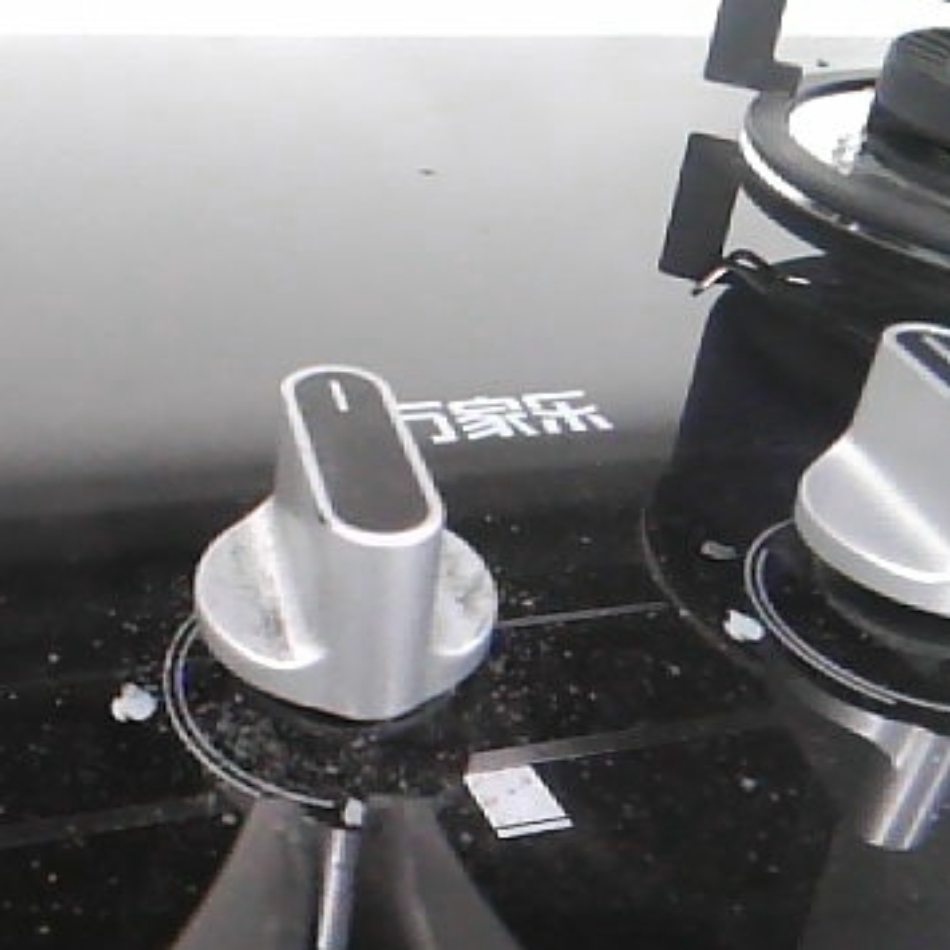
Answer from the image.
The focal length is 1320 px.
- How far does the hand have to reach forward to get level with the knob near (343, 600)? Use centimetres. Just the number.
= 5.5
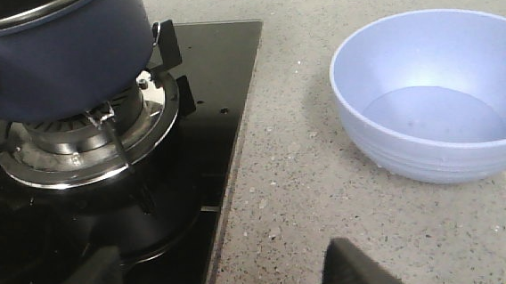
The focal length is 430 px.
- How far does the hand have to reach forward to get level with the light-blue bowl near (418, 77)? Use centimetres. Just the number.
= 27.4
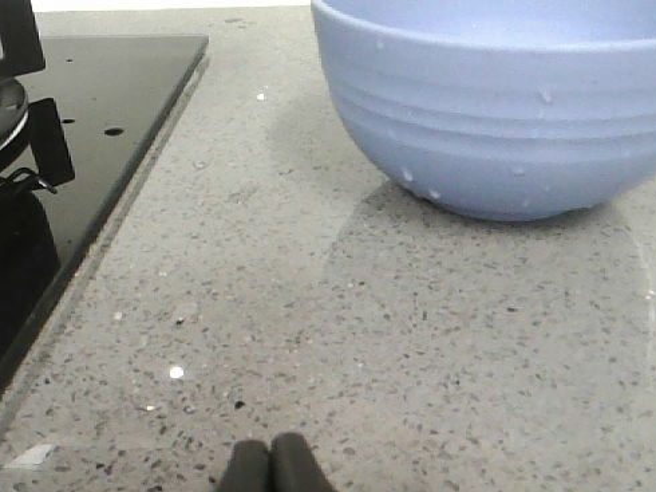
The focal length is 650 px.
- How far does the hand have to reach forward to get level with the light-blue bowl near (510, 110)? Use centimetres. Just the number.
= 8.9
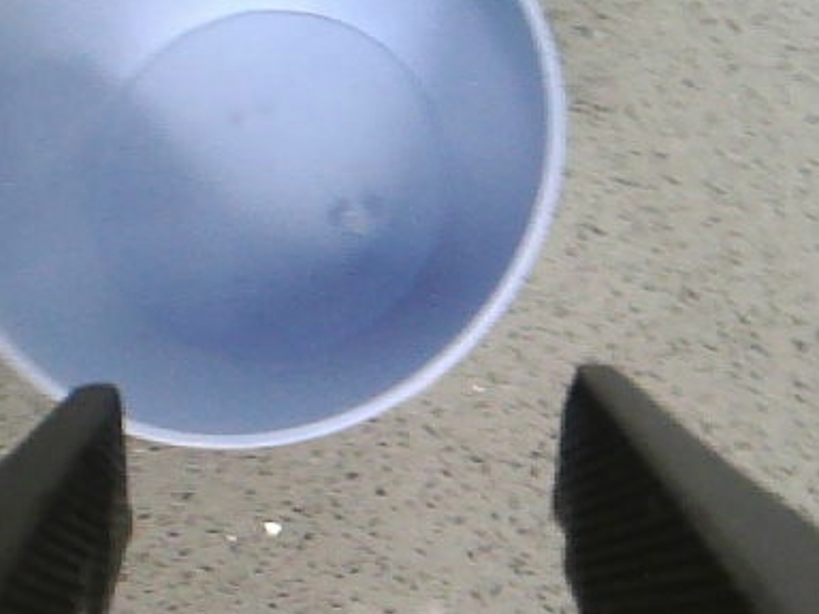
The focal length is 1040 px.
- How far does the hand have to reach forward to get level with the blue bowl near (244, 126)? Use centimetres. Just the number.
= 20.5
